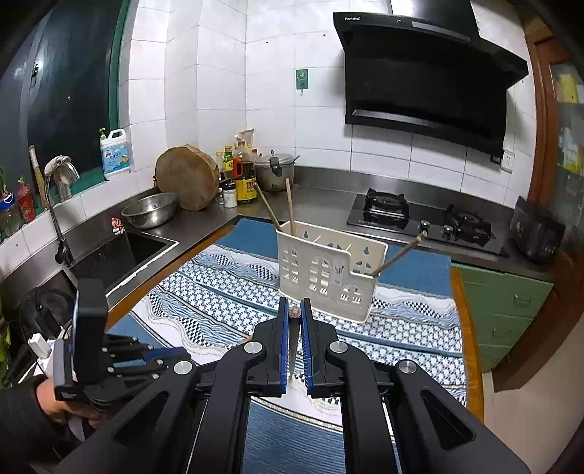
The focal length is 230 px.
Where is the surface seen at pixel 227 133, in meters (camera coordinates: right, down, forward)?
(-0.356, -0.640, 1.104)

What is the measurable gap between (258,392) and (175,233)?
83.3 cm

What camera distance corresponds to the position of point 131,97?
0.689 metres

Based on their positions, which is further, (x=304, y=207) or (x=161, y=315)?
(x=304, y=207)

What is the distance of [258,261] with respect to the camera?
58.0 centimetres

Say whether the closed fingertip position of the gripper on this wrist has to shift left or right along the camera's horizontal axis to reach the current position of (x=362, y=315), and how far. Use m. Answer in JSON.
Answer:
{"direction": "right", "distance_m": 0.129}

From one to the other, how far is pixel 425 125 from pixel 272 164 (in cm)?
79.9

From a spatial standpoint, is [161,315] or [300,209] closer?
[161,315]

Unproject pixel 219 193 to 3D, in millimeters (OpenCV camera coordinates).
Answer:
(-341, -263, 1008)

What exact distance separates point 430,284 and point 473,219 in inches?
25.76

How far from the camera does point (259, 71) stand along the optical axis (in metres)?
1.042

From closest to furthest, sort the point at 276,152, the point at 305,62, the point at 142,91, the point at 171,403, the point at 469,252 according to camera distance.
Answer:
the point at 171,403
the point at 469,252
the point at 142,91
the point at 305,62
the point at 276,152

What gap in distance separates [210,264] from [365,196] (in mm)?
896

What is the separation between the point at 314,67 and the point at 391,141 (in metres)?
0.598

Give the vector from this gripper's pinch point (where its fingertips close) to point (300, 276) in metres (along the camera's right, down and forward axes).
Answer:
(0.017, 0.015, 0.284)

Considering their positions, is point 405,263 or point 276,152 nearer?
point 405,263

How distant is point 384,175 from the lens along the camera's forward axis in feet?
3.642

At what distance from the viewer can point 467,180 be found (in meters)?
0.914

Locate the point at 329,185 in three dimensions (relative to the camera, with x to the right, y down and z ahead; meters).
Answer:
(0.220, -0.361, 1.238)

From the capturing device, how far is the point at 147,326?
14.67 inches

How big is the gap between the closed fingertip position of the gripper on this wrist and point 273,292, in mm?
346

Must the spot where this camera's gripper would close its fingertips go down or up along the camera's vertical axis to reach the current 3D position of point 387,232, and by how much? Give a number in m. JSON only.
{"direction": "up", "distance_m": 0.096}

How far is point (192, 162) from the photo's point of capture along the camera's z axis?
84.5 centimetres

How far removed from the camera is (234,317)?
0.412 m

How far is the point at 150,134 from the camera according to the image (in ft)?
2.904

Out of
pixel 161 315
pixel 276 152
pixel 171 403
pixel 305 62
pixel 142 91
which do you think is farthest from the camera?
pixel 276 152

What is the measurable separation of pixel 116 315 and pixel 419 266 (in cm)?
76.1
